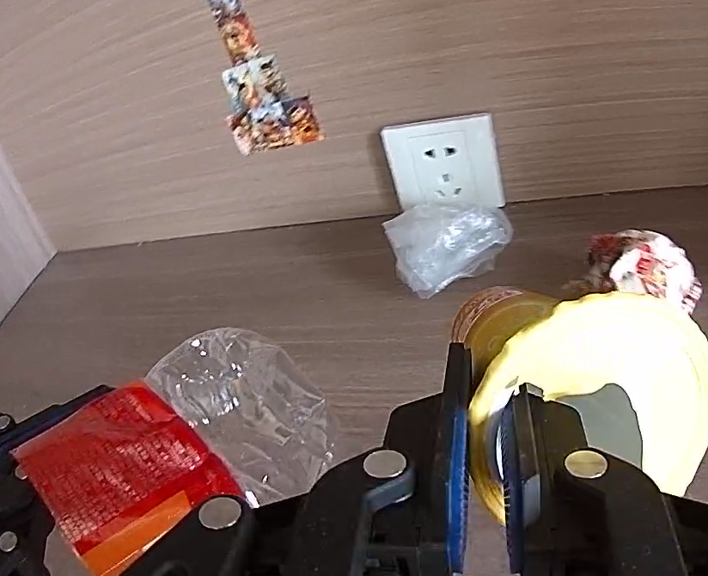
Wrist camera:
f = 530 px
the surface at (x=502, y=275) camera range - 36 centimetres.
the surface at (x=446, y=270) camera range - 35 centimetres.
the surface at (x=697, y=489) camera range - 20 centimetres.
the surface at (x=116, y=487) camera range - 14 centimetres.
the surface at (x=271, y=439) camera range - 17 centimetres.
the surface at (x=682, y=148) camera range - 34 centimetres.
